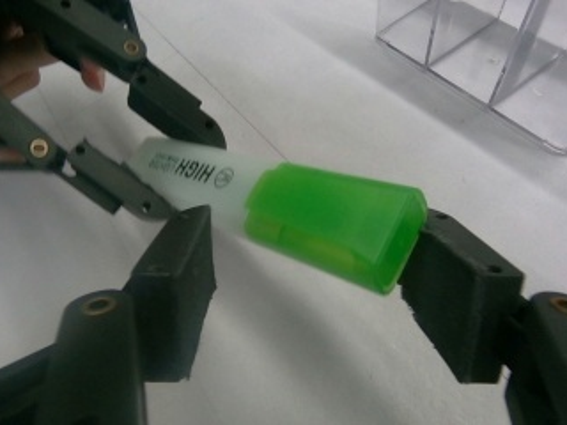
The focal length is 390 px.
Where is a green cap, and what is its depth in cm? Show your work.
Location: (339, 220)
Endpoints: (312, 265), (350, 175)
Size in pixels = √((350 − 312)² + (265 − 175)²) = 98 px
True size ≈ 2.4 cm
Distance from the camera = focal length × true size ÷ size in pixels = 390 × 2.4 ÷ 98 = 9.6 cm
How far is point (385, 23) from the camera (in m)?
0.241
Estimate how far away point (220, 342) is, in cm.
16.2
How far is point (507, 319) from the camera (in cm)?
6.9
